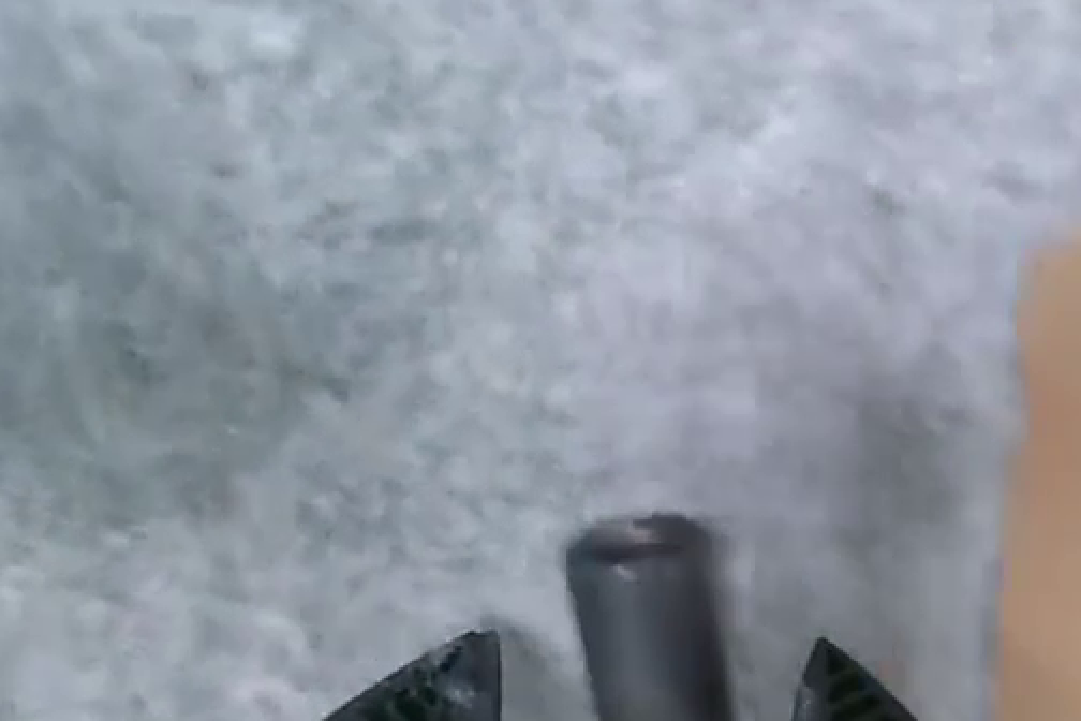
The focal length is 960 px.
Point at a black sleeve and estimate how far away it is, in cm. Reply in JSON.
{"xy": [644, 655], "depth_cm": 12.2}
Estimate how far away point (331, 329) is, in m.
0.11
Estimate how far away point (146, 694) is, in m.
0.12
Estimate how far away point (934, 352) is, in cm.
13.1
